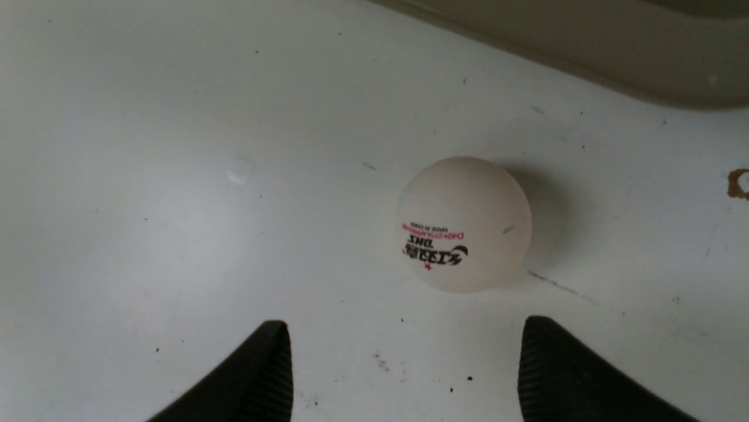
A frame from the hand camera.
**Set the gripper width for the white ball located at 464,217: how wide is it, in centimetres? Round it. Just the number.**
4

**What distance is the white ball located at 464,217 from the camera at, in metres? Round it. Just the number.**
0.14

